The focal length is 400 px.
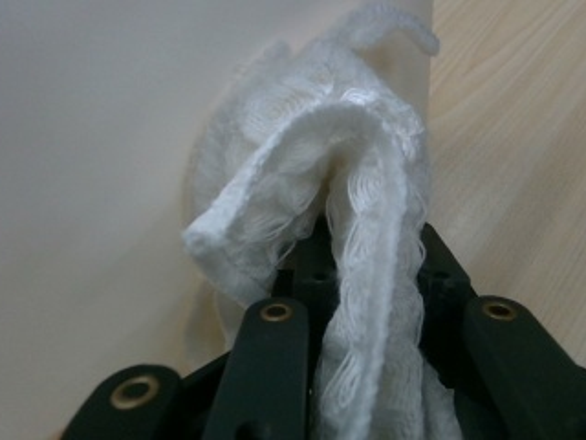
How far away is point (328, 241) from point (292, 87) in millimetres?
36

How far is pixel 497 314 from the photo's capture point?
70 mm

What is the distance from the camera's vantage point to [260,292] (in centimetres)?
9.2

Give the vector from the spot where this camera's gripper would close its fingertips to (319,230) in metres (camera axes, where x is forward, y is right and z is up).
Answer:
(-0.017, -0.014, 0.005)

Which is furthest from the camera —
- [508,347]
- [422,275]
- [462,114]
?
[462,114]

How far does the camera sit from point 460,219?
17.5 cm

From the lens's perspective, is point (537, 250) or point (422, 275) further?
point (537, 250)

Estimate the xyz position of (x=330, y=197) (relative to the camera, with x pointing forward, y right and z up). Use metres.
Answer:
(0.087, 0.008, 0.005)

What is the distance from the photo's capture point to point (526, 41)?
22.9 cm

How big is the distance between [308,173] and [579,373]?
5.9cm

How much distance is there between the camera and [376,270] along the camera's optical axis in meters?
0.07

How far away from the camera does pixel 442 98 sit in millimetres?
221

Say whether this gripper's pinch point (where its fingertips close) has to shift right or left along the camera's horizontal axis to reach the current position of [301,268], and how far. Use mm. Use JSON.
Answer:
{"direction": "left", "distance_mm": 19}

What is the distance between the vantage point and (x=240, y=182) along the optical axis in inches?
3.26

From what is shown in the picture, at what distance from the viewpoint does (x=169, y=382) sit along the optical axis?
0.203 feet

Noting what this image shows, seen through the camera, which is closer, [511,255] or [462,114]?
[511,255]

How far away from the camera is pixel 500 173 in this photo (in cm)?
18.2

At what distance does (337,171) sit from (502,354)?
0.05 m

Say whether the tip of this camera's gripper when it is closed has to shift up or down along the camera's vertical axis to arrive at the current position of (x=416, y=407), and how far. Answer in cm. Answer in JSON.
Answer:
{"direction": "down", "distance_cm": 2.5}

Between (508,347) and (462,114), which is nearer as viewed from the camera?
(508,347)

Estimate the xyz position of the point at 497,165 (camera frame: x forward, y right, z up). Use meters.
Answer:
(0.186, 0.100, 0.027)

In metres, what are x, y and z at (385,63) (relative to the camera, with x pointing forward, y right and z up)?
(0.105, 0.025, 0.042)

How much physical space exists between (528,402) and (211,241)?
6.1 centimetres

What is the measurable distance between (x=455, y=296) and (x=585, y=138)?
161 mm

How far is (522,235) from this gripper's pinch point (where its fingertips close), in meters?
0.09

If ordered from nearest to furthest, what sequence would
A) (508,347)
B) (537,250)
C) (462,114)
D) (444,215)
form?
(508,347) → (537,250) → (444,215) → (462,114)
